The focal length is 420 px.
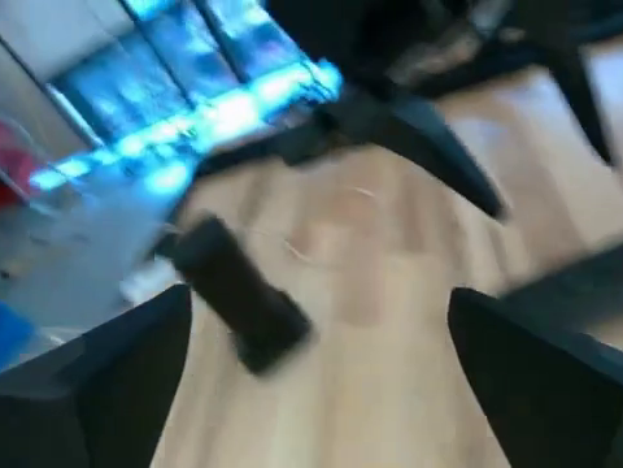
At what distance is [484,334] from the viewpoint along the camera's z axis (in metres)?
0.092

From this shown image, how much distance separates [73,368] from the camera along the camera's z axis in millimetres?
61

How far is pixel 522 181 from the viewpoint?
0.490 m

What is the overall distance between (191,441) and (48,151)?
360.6cm

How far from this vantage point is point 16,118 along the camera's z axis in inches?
121.36

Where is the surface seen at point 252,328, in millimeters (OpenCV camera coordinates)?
(-59, 92, 409)

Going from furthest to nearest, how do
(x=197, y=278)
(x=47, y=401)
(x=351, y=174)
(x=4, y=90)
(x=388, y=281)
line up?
(x=4, y=90), (x=351, y=174), (x=388, y=281), (x=197, y=278), (x=47, y=401)

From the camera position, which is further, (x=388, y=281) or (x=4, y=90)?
(x=4, y=90)

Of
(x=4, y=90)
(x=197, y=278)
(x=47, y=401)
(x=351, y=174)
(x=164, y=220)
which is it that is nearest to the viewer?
(x=47, y=401)

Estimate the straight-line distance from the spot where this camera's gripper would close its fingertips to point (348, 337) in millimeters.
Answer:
328

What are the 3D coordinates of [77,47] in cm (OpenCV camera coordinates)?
(-174.6, -138.8, 300.8)

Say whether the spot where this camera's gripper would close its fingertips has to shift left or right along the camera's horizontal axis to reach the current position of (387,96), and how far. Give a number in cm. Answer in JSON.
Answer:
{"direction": "right", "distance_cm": 3.3}

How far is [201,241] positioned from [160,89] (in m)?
3.351

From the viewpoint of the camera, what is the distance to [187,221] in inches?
29.85

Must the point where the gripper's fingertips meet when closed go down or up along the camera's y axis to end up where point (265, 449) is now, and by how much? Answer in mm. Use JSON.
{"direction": "down", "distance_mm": 171}

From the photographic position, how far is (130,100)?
10.797 ft

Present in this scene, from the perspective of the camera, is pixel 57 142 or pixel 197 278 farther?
pixel 57 142

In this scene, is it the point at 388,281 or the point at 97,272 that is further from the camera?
the point at 97,272

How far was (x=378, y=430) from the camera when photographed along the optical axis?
342 mm

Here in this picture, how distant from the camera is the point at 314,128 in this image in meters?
0.224

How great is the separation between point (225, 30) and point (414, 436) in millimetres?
3350

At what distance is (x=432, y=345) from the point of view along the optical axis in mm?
380

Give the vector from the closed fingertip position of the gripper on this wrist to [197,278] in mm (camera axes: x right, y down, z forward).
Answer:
(-101, 18, 248)

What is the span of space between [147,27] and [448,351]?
3.393 m

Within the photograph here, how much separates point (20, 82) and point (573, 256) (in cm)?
372.5

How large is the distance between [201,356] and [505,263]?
1.136 ft

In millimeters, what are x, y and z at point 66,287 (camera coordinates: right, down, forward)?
(-1553, 342, 2550)
